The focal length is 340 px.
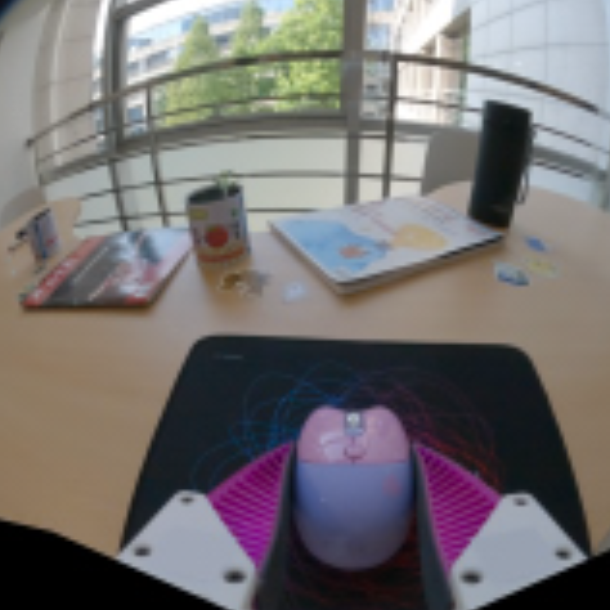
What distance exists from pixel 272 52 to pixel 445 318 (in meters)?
1.67

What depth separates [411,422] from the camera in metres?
0.22

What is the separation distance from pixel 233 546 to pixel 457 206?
24.18 inches

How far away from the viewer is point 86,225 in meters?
2.15

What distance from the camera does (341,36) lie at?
49.28 inches

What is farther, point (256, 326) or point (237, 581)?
point (256, 326)

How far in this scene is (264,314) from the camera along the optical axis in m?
0.33

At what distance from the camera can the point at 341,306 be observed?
1.083ft

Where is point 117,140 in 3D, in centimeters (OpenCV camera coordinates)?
(-127.7, -108.2, 176.4)

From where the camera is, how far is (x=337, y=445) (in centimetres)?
13.6

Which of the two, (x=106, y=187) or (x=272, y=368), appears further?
(x=106, y=187)

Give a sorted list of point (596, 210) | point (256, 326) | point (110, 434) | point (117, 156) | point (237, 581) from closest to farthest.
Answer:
point (237, 581) → point (110, 434) → point (256, 326) → point (596, 210) → point (117, 156)

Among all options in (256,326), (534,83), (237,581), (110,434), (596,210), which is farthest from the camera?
(534,83)

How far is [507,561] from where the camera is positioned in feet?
0.18

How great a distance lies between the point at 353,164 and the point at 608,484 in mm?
1696

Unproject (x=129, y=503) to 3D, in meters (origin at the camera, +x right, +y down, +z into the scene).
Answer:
(-0.125, 0.129, 0.174)

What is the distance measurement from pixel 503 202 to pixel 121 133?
224.5cm

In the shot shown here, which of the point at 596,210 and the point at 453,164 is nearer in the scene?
the point at 596,210

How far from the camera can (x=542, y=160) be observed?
4.603 feet

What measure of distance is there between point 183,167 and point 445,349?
1.91m

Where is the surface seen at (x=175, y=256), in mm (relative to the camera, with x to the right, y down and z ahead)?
(-174, -65, 425)

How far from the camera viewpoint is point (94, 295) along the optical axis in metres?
0.37

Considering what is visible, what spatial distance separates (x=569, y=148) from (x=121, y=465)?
2200mm
